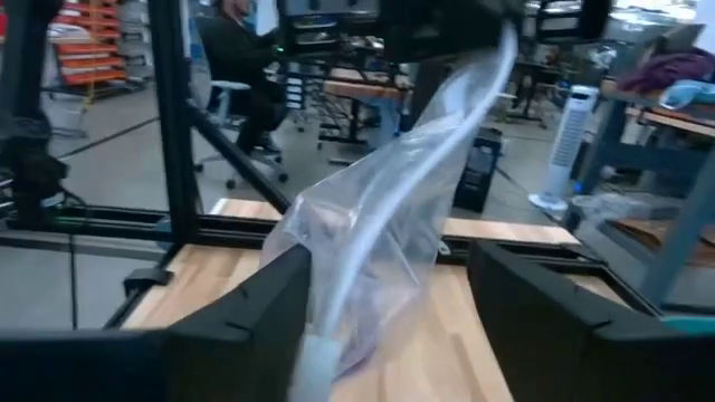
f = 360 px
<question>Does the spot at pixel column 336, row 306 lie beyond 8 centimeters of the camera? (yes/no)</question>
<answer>yes</answer>
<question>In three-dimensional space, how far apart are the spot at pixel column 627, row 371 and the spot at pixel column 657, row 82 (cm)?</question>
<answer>about 181.1 centimeters</answer>
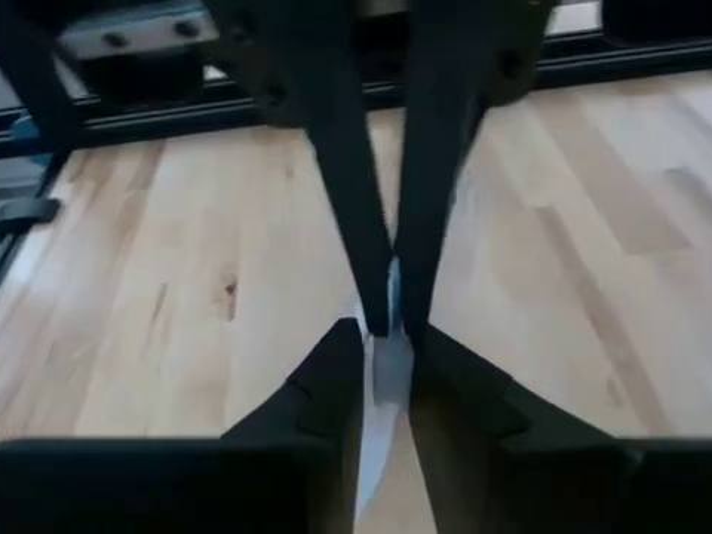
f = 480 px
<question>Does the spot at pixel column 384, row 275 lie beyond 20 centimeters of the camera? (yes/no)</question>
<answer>no</answer>
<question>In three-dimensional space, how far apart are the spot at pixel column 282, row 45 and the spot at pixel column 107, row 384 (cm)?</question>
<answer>about 26.3 centimeters</answer>
